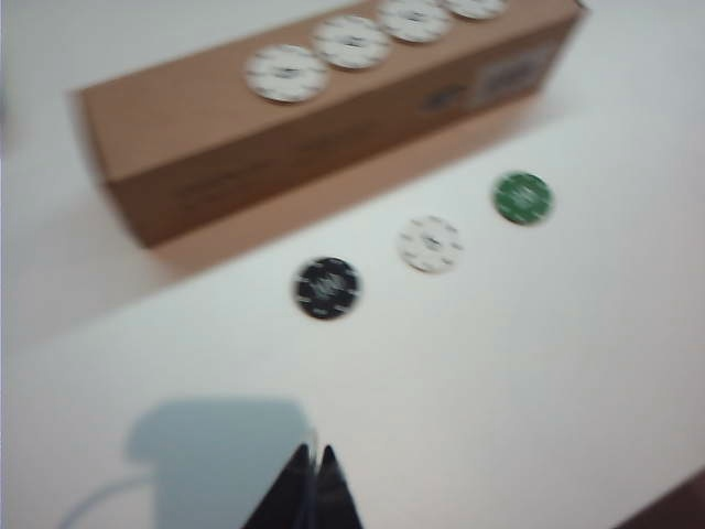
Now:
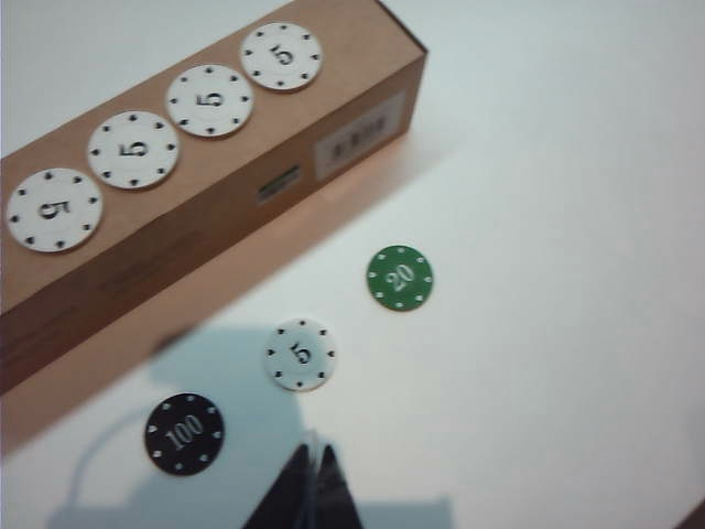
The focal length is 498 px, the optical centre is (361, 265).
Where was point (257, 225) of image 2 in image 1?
[410, 138]
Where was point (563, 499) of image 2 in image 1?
[664, 404]
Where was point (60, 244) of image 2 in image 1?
[288, 97]
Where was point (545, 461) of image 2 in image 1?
[649, 369]
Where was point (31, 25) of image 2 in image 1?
out of view
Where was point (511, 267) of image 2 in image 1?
[627, 207]
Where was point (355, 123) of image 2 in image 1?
[513, 57]
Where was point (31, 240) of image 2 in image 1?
[263, 90]
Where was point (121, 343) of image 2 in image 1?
[289, 211]
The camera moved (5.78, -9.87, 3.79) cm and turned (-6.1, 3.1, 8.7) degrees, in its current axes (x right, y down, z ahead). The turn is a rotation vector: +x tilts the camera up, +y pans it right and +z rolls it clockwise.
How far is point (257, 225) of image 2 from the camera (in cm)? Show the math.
Same point in image 1: (410, 138)
Lens distortion: small
Corrected for the turn = (410, 138) rotated by (6.1, -3.1, -8.7) degrees = (360, 76)
Parallax in y = 76 - 225 = -149 px
Pixels from centre = 76 - 265 = -189 px
Depth = (focal length * move down - pixels from centre * move ahead) / parallax = (498 * (-9.87) - (-189) * 3.79) / (-149) = (-4915.26 - (-716.31)) / (-149) = -4198.95 / (-149) = 28.2 cm
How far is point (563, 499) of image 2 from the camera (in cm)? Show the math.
Same point in image 1: (664, 404)
Lens distortion: small
Corrected for the turn = (664, 404) rotated by (6.1, -3.1, -8.7) degrees = (636, 302)
Parallax in y = 302 - 499 = -197 px
Pixels from centre = 302 - 265 = 37 px
Depth = (focal length * move down - pixels from centre * move ahead) / parallax = (498 * (-9.87) - 37 * 3.79) / (-197) = (-4915.26 - 140.23) / (-197) = -5055.49 / (-197) = 25.7 cm
